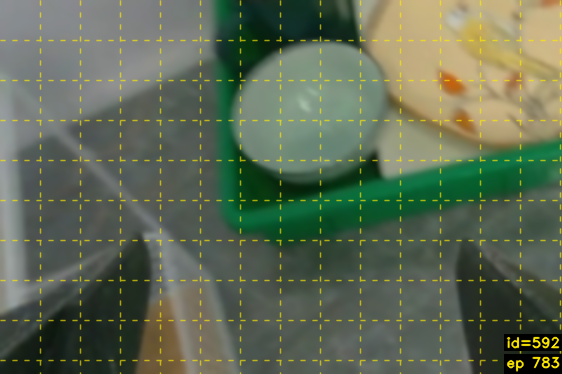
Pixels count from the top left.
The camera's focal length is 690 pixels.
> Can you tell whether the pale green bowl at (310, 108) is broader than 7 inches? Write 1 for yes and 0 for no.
0
